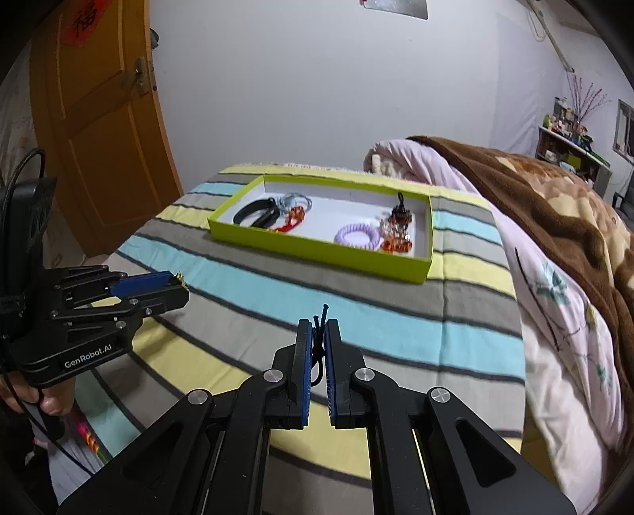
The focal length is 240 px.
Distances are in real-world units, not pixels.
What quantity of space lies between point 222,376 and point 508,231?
0.507 m

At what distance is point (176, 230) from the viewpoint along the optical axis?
346 millimetres

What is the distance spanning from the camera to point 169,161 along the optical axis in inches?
33.96

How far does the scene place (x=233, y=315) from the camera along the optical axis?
226 mm

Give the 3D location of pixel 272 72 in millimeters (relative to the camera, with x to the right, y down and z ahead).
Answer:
(-220, -987, 938)

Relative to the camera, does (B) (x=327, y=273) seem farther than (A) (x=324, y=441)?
Yes

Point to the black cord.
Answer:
[319, 337]

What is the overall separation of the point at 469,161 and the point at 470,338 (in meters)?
0.556

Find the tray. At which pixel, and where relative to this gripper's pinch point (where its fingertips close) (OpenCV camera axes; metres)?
(317, 254), offset (0.001, -0.049, 0.135)

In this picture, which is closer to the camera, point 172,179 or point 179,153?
point 172,179

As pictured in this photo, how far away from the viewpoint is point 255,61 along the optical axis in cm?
88.2

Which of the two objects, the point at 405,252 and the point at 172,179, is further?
the point at 172,179

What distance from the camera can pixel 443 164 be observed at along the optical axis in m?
0.518

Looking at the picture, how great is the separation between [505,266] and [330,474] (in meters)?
0.300

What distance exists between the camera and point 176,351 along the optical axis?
19.6cm

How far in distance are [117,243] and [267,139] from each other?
3.646 feet

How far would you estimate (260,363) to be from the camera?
18.9 centimetres

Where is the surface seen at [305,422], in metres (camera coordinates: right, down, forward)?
(-0.003, 0.052, 0.069)

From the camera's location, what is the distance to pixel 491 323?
0.624 ft
